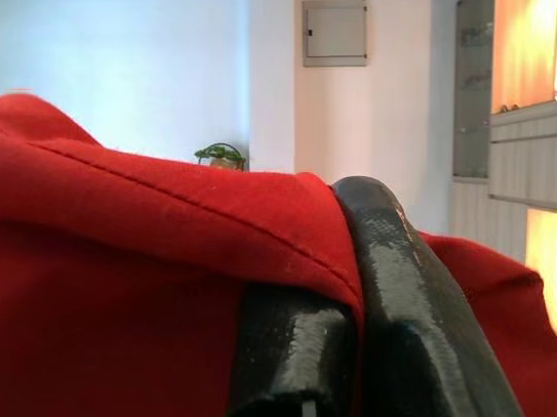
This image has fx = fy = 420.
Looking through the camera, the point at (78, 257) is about 0.068m away.
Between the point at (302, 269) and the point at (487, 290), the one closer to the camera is the point at (302, 269).
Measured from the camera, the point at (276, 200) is 0.065m away.
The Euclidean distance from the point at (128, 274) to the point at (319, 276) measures 0.032m.
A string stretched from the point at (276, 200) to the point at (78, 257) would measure 0.034m.
